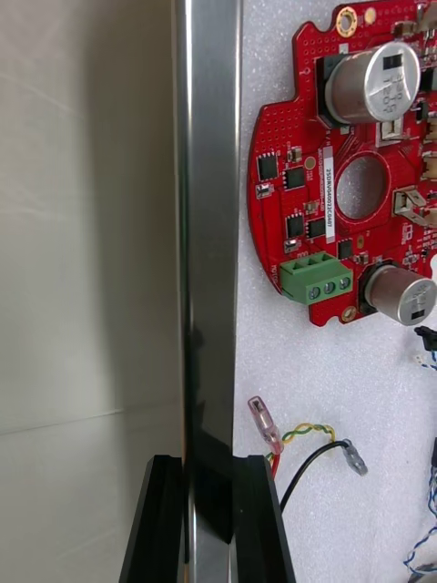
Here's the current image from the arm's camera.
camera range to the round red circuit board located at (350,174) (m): 0.141
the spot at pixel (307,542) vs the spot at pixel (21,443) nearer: spot at pixel (21,443)
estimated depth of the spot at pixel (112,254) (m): 0.110
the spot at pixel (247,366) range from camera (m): 0.152
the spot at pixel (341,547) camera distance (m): 0.225
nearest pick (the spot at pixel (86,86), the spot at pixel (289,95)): spot at pixel (86,86)
